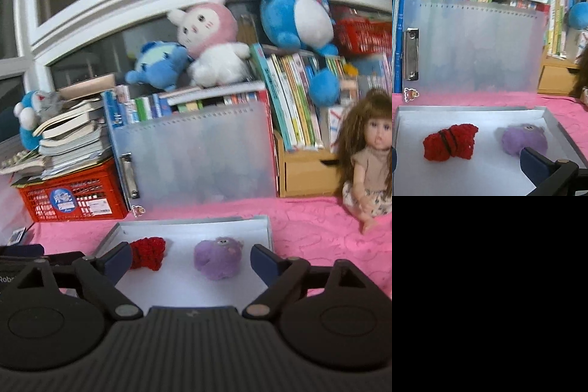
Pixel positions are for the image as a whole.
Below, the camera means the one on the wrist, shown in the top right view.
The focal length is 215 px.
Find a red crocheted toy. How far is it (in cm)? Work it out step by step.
Pixel: (450, 142)
Opposite edges: (423, 144), (474, 141)
Size in the image = sqrt((474 - 423)^2 + (144 - 141)^2) = 51 px
Actual size: about 7.6 cm
Depth = focal length * actual size / size in the image = 215 * 7.6 / 51 = 32.0 cm
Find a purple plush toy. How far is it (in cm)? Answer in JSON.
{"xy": [523, 139], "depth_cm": 33.7}
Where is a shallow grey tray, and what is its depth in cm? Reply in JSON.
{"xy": [472, 110], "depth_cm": 39.8}
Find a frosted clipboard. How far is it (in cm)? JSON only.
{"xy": [474, 49], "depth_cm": 43.9}
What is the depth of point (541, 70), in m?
0.522
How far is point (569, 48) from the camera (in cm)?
55.5
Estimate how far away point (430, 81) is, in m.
0.431
